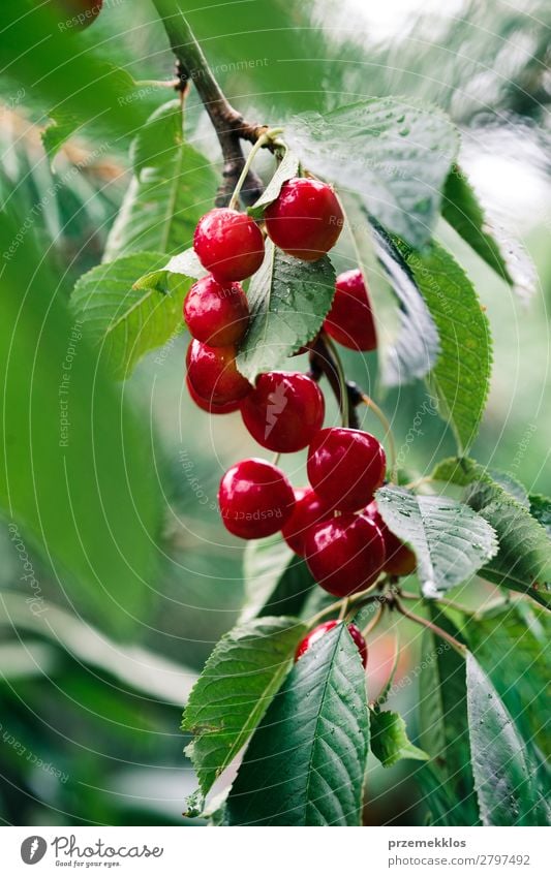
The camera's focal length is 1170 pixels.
> Next: overall length of the cluster of cherries. Give it in centimetres.
I'd say 12.2 cm.
> How much jaw opening does the cluster of cherries require? Give it in centimetres.
I'd put it at 4.8 cm.
> How wide is the red cherry at pixel (344,554), so I know how far to open the claw? Give it in centimetres.
Looks like 2.3 cm.
> Work out how far the cluster of cherries is from the camera's viewpoint. Give it in centimetres.
Somewhere near 30.4 cm.
